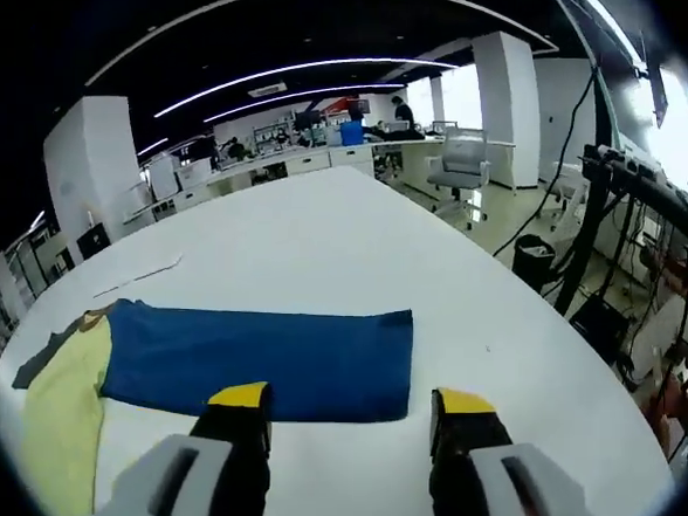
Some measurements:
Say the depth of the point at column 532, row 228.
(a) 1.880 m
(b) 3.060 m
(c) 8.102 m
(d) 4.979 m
a
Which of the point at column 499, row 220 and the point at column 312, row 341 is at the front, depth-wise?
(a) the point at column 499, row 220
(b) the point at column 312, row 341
b
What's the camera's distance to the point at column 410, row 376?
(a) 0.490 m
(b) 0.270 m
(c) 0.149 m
c
